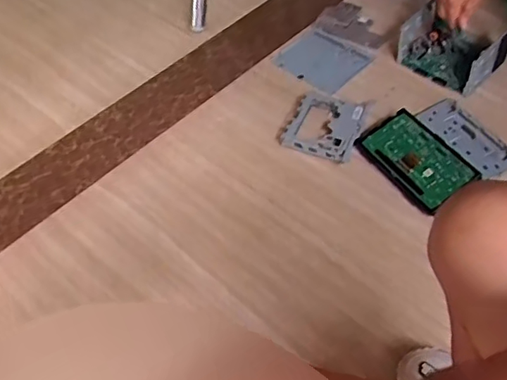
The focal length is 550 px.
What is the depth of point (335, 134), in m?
1.048
